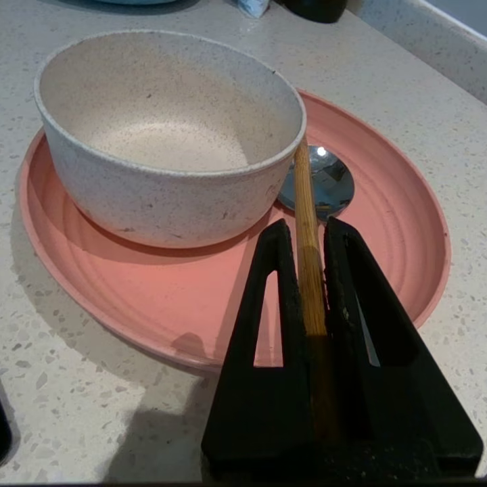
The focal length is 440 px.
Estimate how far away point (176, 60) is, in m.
0.230
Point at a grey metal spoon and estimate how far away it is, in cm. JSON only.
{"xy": [333, 184], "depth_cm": 24.9}
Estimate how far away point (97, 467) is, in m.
0.143
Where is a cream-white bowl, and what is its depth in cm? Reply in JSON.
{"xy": [176, 117], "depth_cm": 24.7}
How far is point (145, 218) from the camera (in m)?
0.174
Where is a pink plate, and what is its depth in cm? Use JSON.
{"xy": [161, 295], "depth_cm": 18.7}
